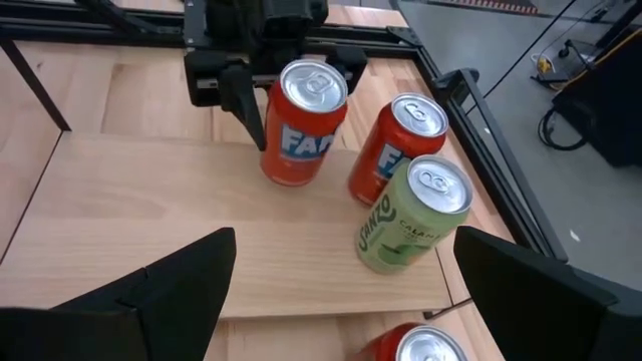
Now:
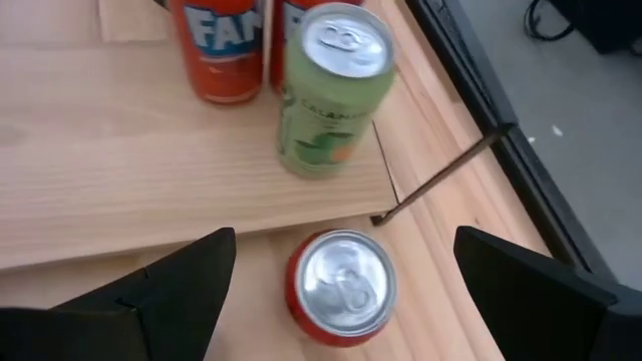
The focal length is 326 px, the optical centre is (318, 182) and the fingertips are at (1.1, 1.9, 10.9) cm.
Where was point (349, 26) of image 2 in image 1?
[440, 173]
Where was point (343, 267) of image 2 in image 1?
[429, 356]
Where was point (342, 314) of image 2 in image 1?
out of view
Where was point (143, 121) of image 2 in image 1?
[247, 208]
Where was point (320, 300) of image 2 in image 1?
out of view
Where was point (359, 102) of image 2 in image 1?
[443, 228]
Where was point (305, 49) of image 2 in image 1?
[410, 186]
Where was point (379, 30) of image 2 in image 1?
[463, 180]
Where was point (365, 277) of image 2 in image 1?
out of view
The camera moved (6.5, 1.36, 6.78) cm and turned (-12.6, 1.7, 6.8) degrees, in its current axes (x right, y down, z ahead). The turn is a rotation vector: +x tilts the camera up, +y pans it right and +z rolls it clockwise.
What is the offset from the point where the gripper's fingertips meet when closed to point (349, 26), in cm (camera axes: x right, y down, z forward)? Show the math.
Match in image 1: (440, 173)
Lens distortion: small
Without the rotation = (440, 173) rotated by (12.6, -1.7, -6.8) degrees = (427, 86)
Disparity in x = 427 - 349 = 78 px
Pixels from centre = 427 - 318 = 109 px
Depth = (focal length * move right - pixels from centre * move ahead) / disparity = (326 * 6.5 - 109 * 6.78) / 78 = (2119 - 739.02) / 78 = 1379.98 / 78 = 17.7 cm
Right of the camera = (x - centre x) * depth / focal length = (349 - 318) * 17.7 / 326 = 1.7 cm
Down from the camera = (y - centre y) * depth / focal length = (26 - 182) * 17.7 / 326 = -8.5 cm
From the fingertips = (right, down, depth) - fingertips = (1.7, -8.5, 17.7) - (1.1, 1.9, 10.9) = (0.6, -10.4, 6.8) cm
Between the fingers? no
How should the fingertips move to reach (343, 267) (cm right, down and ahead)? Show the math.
Match in image 1: (429, 356)
Lens distortion: small
Without the rotation = (429, 356) rotated by (12.6, -1.7, -6.8) degrees = (424, 259)
Disparity in x = 424 - 343 = 81 px
Pixels from centre = 424 - 318 = 106 px
Depth = (focal length * move right - pixels from centre * move ahead) / disparity = (326 * 6.5 - 106 * 6.78) / 81 = (2119 - 718.68) / 81 = 1400.32 / 81 = 17.3 cm
Right of the camera = (x - centre x) * depth / focal length = (343 - 318) * 17.3 / 326 = 1.3 cm
Down from the camera = (y - centre y) * depth / focal length = (267 - 182) * 17.3 / 326 = 4.5 cm
From the fingertips = (right, down, depth) - fingertips = (1.3, 4.5, 17.3) - (1.1, 1.9, 10.9) = (0.2, 2.6, 6.4) cm
Between the fingers? no
